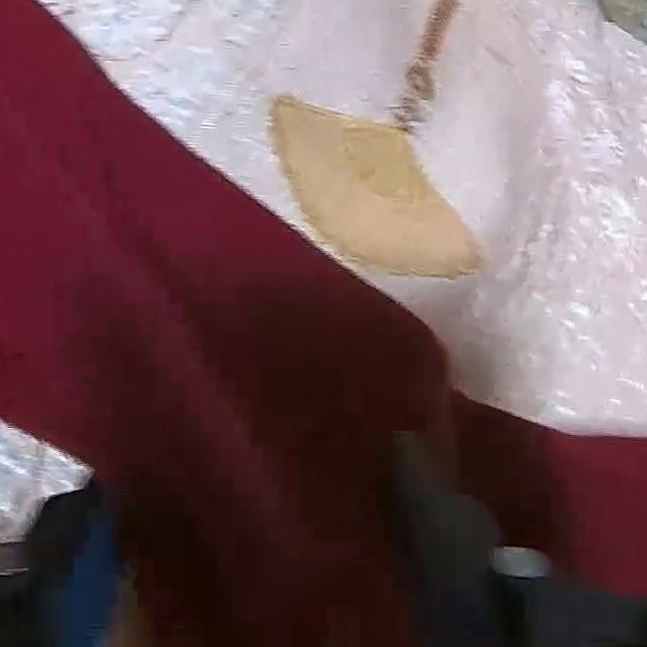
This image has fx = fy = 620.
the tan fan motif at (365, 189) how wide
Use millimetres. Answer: The breadth of the tan fan motif at (365, 189) is about 56 millimetres.
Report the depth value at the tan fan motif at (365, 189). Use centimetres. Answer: From the viewpoint of this photo, the tan fan motif at (365, 189) is 16.4 centimetres away.
